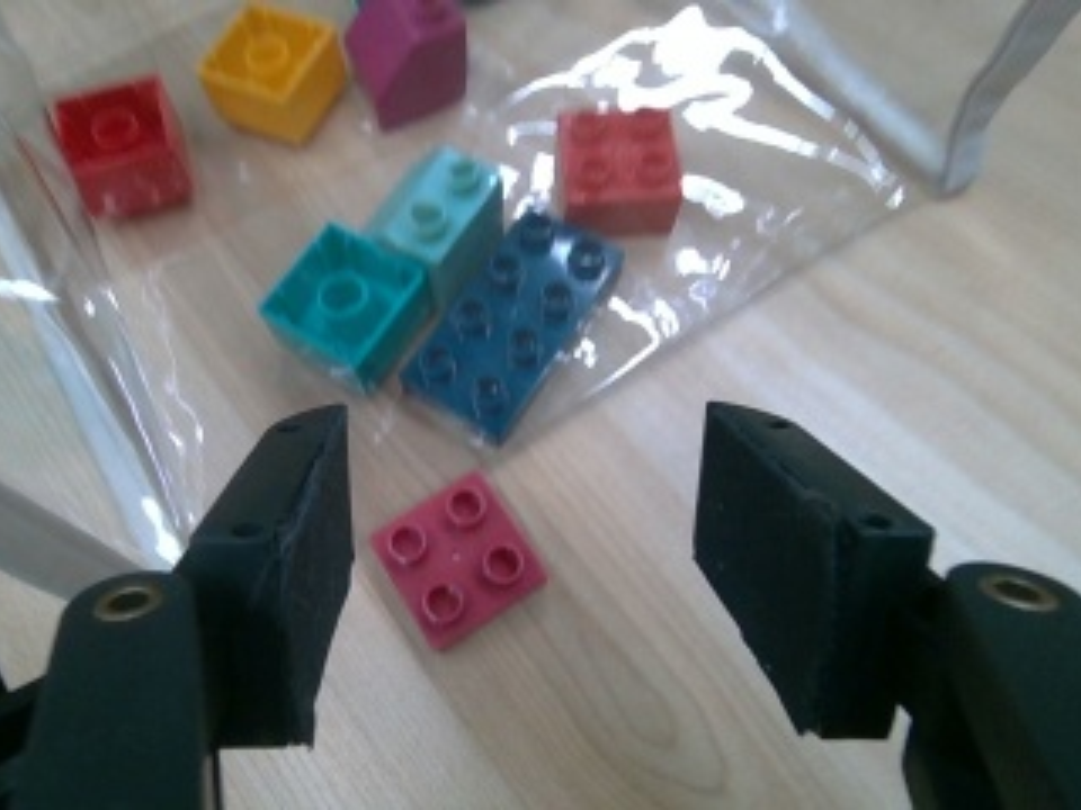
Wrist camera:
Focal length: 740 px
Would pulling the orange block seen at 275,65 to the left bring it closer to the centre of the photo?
no
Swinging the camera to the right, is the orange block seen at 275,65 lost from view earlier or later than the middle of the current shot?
earlier
